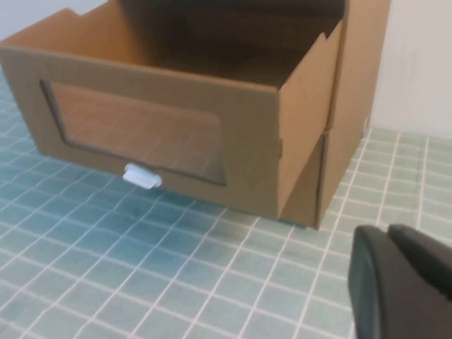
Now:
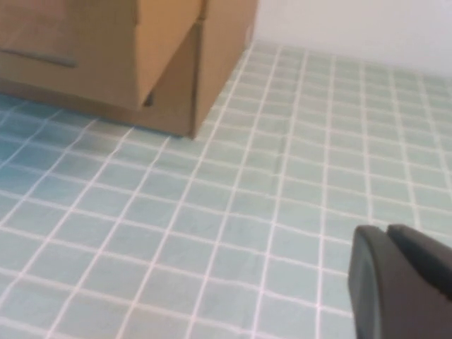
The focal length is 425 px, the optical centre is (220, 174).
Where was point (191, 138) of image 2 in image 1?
[315, 228]
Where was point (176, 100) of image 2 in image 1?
[304, 195]
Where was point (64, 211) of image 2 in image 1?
[206, 295]
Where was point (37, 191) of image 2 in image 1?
[183, 274]
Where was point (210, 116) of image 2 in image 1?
[332, 206]
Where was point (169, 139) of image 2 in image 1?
[293, 228]
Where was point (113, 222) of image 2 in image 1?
[248, 310]
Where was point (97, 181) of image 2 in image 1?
[231, 267]
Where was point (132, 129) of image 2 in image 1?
[259, 218]
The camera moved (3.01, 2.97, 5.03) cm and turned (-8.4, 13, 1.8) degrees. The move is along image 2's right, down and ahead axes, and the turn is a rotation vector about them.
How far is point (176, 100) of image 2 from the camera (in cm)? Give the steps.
Match in image 1: (304, 195)
Lens distortion: small
Without the rotation = (304, 195) rotated by (8.4, -13, -1.8) degrees = (206, 131)
Disparity in y = 131 - 100 = 31 px
Pixels from centre = 131 - 174 = -43 px
Depth = (focal length * move down - pixels from centre * move ahead) / disparity = (425 * 2.97 - (-43) * 5.03) / 31 = (1262.25 - (-216.29)) / 31 = 1478.54 / 31 = 47.7 cm
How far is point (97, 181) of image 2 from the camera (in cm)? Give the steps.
Match in image 1: (231, 267)
Lens distortion: small
Without the rotation = (231, 267) rotated by (8.4, -13, -1.8) degrees = (136, 205)
Disparity in x = 136 - 97 = 39 px
Pixels from centre = 136 - 220 = -84 px
Depth = (focal length * move right - pixels from centre * move ahead) / disparity = (425 * 3.01 - (-84) * 5.03) / 39 = (1279.25 - (-422.52)) / 39 = 1701.77 / 39 = 43.6 cm
